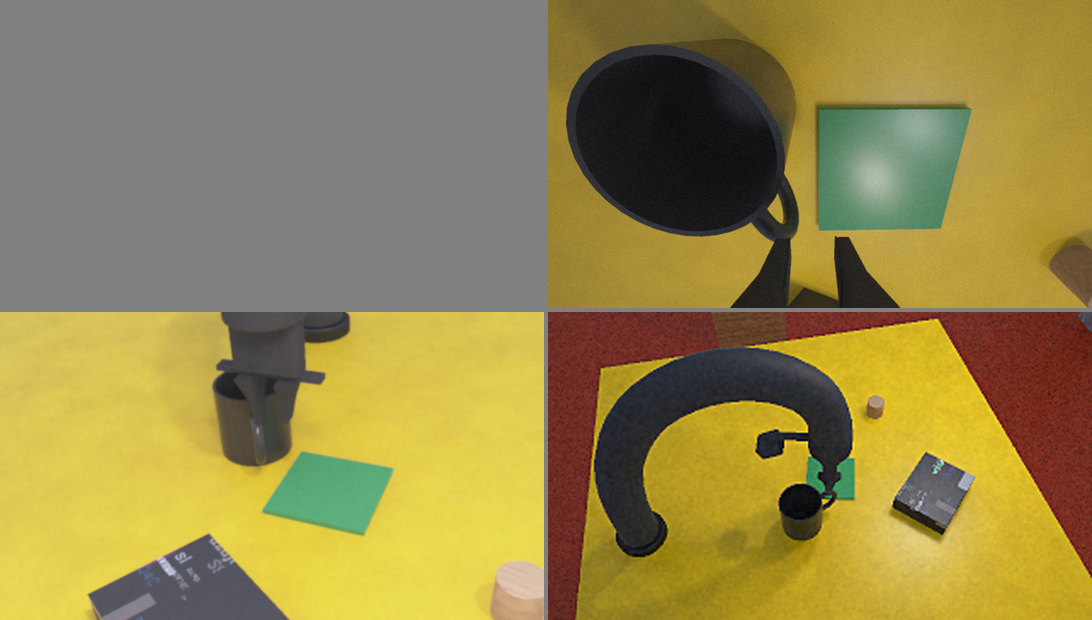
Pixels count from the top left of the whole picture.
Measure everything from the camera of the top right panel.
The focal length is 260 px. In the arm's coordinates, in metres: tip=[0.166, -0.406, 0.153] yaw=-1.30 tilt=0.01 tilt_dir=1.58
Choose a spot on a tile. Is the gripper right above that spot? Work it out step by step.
Tile: pixel (887, 165)
Going straight down, the gripper lands at: (812, 170)
Gap right in the picture: about 0.054 m
Gap up in the picture: about 0.007 m
Picture right, in the arm's axes = (cos(yaw), sin(yaw)) = (cos(-1.30), sin(-1.30)) = (0.267, -0.964)
Picture up, in the arm's axes = (-sin(yaw), cos(yaw)) = (0.964, 0.267)
Move = gap right * picture right + gap up * picture up = 0.054 * (0.267, -0.964) + 0.007 * (0.964, 0.267) = (0.021, -0.050) m
Target = tip + move = (0.166, -0.406) + (0.021, -0.050) = (0.187, -0.456) m
Distance to move = sqrt(0.021^2 + (-0.050)^2) = 0.054 m
Lined up (within 0.02 m)? 0.054 >= 0.02, so no
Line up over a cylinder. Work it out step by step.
Cylinder: pixel (1075, 271)
Going straight down, the gripper lands at: (812, 170)
Gap right in the picture: about 0.221 m
Gap up in the picture: about -0.088 m
Picture right, in the arm's axes = (cos(yaw), sin(yaw)) = (cos(-1.30), sin(-1.30)) = (0.267, -0.964)
Picture up, in the arm's axes = (-sin(yaw), cos(yaw)) = (0.964, 0.267)
Move = gap right * picture right + gap up * picture up = 0.221 * (0.267, -0.964) + (-0.088) * (0.964, 0.267) = (-0.026, -0.237) m
Target = tip + move = (0.166, -0.406) + (-0.026, -0.237) = (0.140, -0.643) m
Distance to move = sqrt((-0.026)^2 + (-0.237)^2) = 0.238 m
Lined up already (within 0.02 m)? 0.238 >= 0.02, so no
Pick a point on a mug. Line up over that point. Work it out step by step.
Mug: pixel (688, 136)
Going straight down, the gripper lands at: (812, 170)
Gap right in the picture: about -0.079 m
Gap up in the picture: about 0.031 m
Picture right, in the arm's axes = (cos(yaw), sin(yaw)) = (cos(-1.30), sin(-1.30)) = (0.267, -0.964)
Picture up, in the arm's axes = (-sin(yaw), cos(yaw)) = (0.964, 0.267)
Move = gap right * picture right + gap up * picture up = -0.079 * (0.267, -0.964) + 0.031 * (0.964, 0.267) = (0.009, 0.084) m
Target = tip + move = (0.166, -0.406) + (0.009, 0.084) = (0.175, -0.322) m
Distance to move = sqrt(0.009^2 + 0.084^2) = 0.084 m
Lined up already (within 0.02 m)? 0.084 >= 0.02, so no
